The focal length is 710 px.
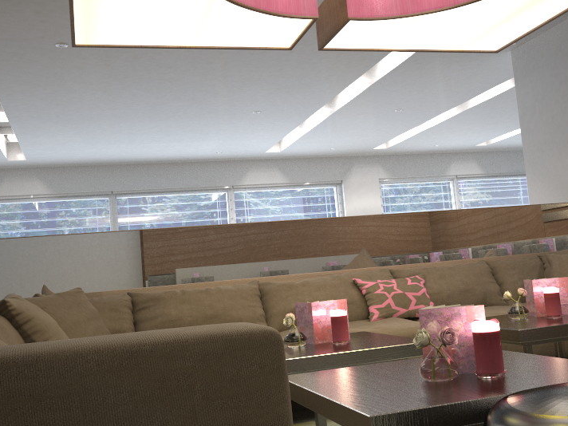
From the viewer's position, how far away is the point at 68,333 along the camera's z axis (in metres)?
3.19

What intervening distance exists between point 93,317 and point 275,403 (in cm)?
272

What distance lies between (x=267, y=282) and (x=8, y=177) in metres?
7.15

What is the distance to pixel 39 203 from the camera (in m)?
10.2

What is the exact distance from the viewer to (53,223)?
10.2 m

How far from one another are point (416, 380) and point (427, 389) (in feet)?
0.46

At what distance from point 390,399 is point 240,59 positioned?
187 inches

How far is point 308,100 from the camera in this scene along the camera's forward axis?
742cm

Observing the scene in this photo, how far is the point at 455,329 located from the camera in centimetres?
169

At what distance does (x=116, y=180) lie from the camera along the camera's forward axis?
33.8 feet

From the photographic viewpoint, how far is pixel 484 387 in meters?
1.48

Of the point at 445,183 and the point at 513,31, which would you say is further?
the point at 445,183

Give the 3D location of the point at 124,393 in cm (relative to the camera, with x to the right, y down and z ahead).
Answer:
(-17, 20, 79)

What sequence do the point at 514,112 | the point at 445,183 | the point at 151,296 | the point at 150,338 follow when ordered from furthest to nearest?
the point at 445,183 > the point at 514,112 > the point at 151,296 > the point at 150,338

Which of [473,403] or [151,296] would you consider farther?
[151,296]

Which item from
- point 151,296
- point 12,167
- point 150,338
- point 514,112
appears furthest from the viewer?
point 12,167

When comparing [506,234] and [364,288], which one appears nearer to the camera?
[364,288]

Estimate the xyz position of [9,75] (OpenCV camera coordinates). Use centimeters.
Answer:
(-224, -112, 581)

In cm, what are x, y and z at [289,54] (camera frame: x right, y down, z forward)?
(5, -132, 583)

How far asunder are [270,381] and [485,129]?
9.64 metres

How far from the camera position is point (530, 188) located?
605 centimetres

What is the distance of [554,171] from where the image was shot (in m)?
5.73

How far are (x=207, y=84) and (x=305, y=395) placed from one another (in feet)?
17.0
